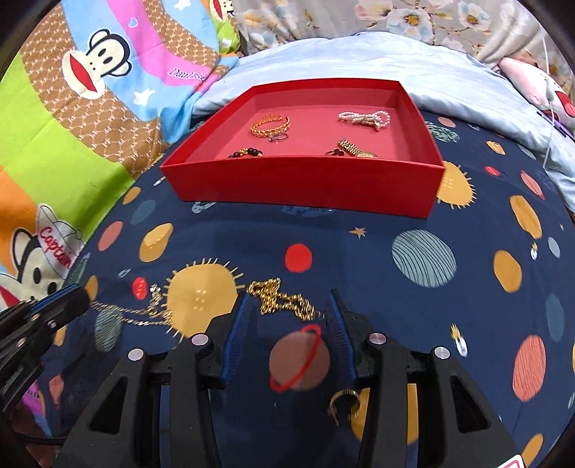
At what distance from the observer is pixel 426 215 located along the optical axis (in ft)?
0.476

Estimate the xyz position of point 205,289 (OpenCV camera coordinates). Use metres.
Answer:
(-0.061, 0.034, 0.153)

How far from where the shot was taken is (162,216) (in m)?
0.217

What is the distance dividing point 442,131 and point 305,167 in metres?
0.233

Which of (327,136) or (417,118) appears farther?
(327,136)

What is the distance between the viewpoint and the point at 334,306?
10.3cm

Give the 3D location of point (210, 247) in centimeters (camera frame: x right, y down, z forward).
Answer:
(-6.4, 0.4, 17.5)

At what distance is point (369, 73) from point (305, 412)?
496 millimetres

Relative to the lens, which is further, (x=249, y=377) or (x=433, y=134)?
(x=433, y=134)

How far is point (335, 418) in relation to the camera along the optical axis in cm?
9.0

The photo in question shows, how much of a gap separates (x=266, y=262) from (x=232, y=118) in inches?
9.27

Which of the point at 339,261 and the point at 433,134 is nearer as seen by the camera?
the point at 339,261

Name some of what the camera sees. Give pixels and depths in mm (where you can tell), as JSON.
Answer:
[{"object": "crumpled gold chain", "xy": [282, 299]}, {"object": "navy planet-print cloth", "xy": [413, 324], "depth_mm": 111}, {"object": "red cardboard tray", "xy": [306, 180], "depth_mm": 154}]

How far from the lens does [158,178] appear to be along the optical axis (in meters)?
0.278

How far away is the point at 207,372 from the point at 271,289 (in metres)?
0.083

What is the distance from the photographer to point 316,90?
289mm

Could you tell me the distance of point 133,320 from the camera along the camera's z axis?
5.78 inches

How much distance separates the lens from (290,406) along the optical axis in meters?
0.099
